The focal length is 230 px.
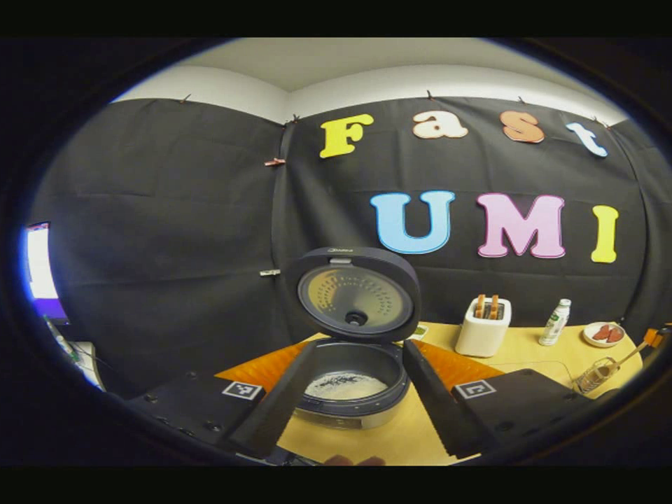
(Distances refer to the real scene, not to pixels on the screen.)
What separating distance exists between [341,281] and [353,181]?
0.694 meters

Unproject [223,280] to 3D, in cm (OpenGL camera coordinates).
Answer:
(-53.9, -14.9, -96.1)

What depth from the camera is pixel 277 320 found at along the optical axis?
121.3cm

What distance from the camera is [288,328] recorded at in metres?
1.223

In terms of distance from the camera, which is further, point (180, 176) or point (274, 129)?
point (274, 129)

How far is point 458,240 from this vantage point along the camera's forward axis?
76.7 centimetres

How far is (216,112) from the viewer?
78.7 centimetres

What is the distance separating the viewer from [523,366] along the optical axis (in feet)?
1.251

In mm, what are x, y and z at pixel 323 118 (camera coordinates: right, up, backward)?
(-86, 804, -989)

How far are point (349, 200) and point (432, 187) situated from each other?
1.180 ft

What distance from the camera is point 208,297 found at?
0.895 m

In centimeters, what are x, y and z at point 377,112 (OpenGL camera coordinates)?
(17.9, 76.9, -86.5)

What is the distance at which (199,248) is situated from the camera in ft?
2.830

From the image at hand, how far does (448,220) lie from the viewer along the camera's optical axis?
78.1cm

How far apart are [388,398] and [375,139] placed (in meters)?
1.050

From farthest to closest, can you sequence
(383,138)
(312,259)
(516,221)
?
(383,138), (516,221), (312,259)

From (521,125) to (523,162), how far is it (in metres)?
0.223

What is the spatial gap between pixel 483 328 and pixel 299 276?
49.6 centimetres

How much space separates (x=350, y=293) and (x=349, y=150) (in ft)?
2.717

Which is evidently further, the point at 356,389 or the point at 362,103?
the point at 362,103

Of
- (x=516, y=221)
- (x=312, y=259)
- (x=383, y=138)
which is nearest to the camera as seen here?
(x=312, y=259)

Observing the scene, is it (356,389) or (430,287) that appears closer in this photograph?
(356,389)

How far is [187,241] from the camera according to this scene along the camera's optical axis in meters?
0.816
